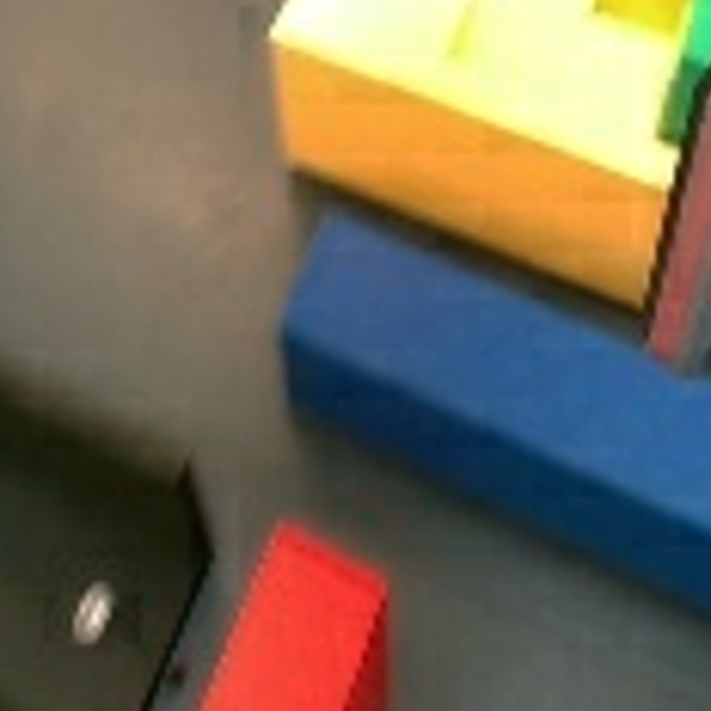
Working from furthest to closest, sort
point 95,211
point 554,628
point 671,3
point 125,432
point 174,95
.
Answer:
point 174,95 > point 95,211 > point 671,3 > point 554,628 > point 125,432

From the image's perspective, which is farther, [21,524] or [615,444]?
[21,524]

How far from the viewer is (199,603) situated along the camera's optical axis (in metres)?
0.304

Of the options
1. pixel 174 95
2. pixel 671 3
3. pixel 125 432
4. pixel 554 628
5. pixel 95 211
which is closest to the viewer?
pixel 125 432

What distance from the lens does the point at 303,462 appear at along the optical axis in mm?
322

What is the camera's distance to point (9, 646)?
0.964ft

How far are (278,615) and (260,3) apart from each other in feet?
0.804

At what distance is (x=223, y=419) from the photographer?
33.0 cm

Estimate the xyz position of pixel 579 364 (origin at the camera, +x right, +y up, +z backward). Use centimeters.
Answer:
(6.9, -0.2, -29.1)

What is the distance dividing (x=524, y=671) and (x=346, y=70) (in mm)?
159

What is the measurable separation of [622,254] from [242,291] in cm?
13.6

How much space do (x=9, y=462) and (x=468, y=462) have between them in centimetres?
14.8

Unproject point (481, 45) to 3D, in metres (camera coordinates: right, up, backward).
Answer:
(0.044, 0.082, -0.331)

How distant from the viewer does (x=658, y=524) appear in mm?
276

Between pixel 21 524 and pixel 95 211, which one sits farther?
pixel 95 211

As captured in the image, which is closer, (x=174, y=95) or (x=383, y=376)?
(x=383, y=376)

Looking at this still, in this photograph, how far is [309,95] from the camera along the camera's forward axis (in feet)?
1.120

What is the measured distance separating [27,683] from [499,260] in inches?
7.47

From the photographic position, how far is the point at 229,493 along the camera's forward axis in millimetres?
319

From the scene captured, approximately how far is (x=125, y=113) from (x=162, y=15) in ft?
0.145

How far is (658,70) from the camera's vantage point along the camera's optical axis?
318 mm

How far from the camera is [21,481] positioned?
1.036 ft

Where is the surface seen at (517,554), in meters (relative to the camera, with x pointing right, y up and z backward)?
(0.052, -0.048, -0.306)
